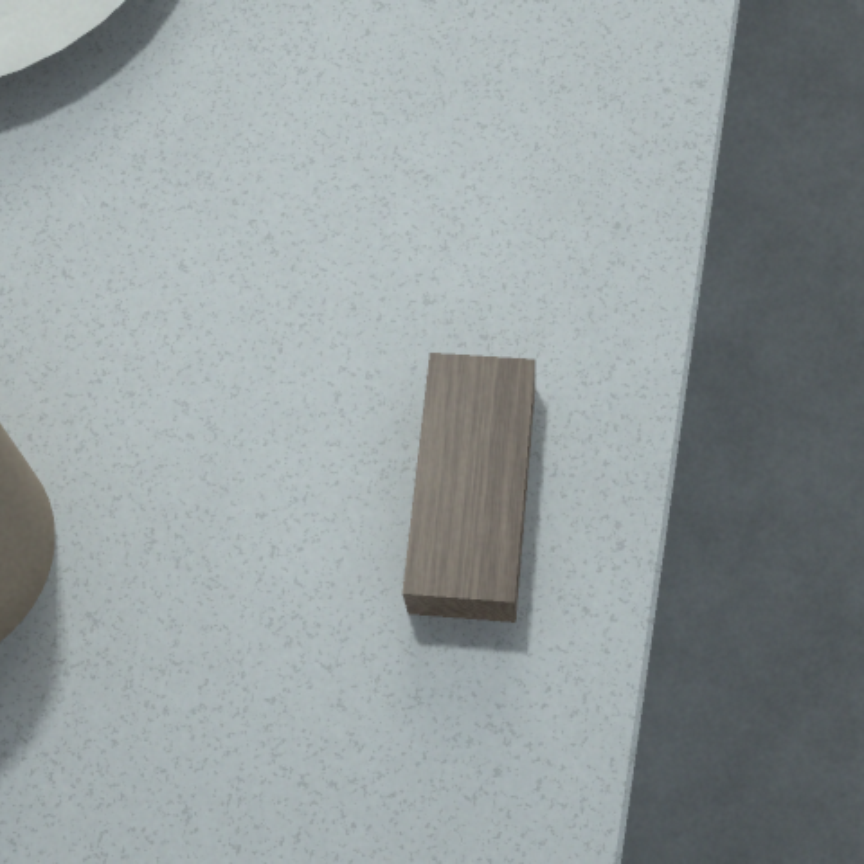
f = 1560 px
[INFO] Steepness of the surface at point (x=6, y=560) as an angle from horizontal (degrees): 88
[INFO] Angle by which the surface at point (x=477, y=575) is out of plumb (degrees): 90
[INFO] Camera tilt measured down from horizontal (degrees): 66
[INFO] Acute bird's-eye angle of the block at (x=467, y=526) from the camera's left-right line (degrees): 84
